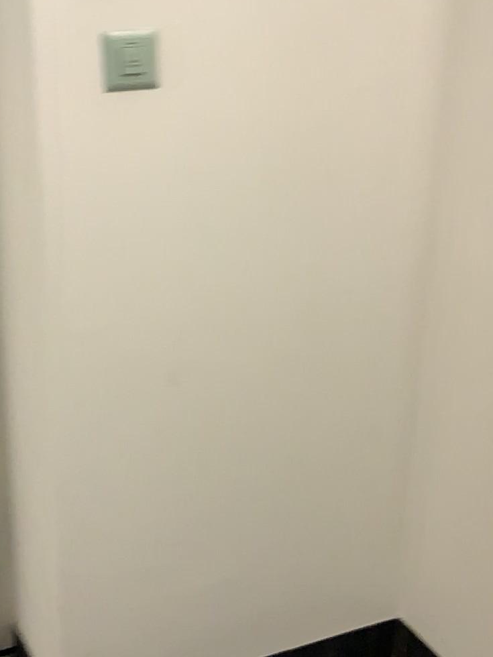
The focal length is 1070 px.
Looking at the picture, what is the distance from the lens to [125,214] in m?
1.75

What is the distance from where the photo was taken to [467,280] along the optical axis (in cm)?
195

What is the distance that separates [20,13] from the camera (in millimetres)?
1664

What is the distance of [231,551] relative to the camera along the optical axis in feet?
6.82

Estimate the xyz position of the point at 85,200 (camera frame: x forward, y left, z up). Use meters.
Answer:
(1.71, 0.26, 0.21)

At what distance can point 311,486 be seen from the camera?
212 cm

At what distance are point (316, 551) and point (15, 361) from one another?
722 mm

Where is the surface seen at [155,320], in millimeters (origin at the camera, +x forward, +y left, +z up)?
(1840, 155, 14)

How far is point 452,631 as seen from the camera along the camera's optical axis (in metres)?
2.13

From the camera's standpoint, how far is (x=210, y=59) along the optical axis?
1.73 m

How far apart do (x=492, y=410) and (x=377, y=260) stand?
13.7 inches

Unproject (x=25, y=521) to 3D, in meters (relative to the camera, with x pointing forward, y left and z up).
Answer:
(2.03, 0.42, -0.37)

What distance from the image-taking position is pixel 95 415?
6.06 feet

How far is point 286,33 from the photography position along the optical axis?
1775 mm
